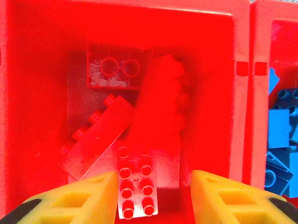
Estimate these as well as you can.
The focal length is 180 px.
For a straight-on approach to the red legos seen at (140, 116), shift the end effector 10 mm to the left and 12 mm up.
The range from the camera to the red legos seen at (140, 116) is 131 mm.
